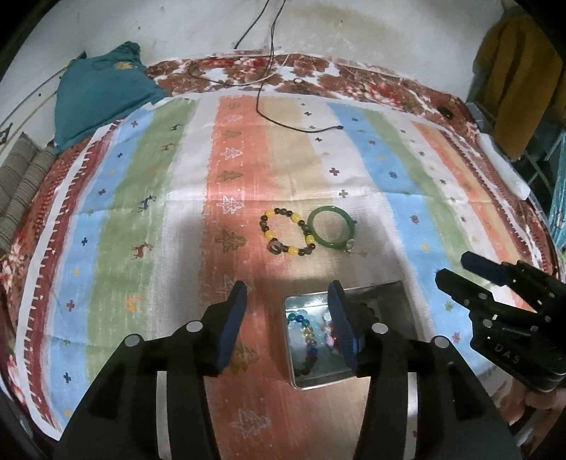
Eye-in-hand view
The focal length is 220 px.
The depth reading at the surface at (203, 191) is 12.8 inches.
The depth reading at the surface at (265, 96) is 21.1 inches.
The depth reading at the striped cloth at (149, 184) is 12.5 inches.
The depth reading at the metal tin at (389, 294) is 9.1 inches.
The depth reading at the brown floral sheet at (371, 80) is 27.5 inches.
